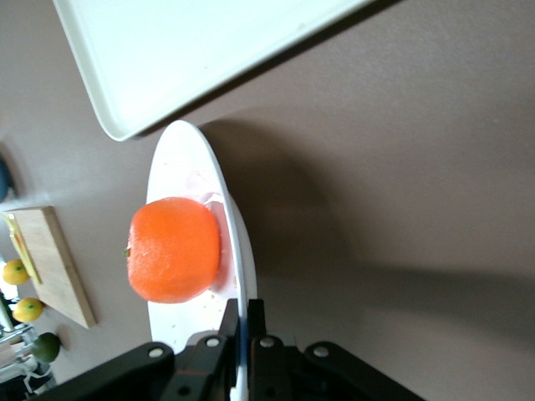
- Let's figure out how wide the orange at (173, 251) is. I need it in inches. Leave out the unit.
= 2.1
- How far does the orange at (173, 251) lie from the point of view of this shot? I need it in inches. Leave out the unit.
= 7.2
